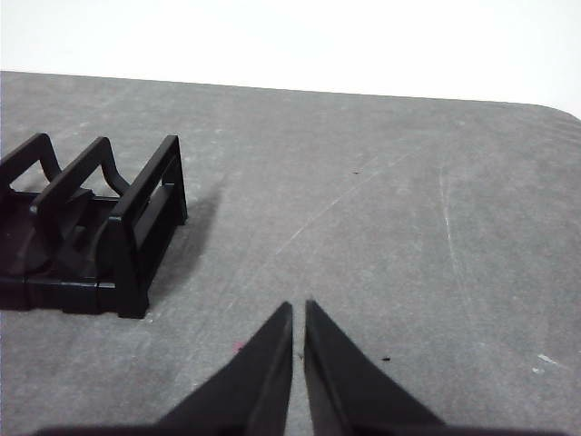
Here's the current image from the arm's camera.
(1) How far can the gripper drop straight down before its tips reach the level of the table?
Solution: The drop is 118mm.
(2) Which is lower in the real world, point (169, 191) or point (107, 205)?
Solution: Point (107, 205) is lower.
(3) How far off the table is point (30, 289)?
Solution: Its height is 16mm.
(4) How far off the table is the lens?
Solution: It's 211mm up.
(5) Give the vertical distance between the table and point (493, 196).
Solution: It's 0mm up.
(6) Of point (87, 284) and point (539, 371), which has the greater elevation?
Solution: It's point (87, 284).
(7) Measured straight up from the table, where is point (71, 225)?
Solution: Its height is 16mm.
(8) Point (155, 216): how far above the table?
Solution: It's 40mm up.
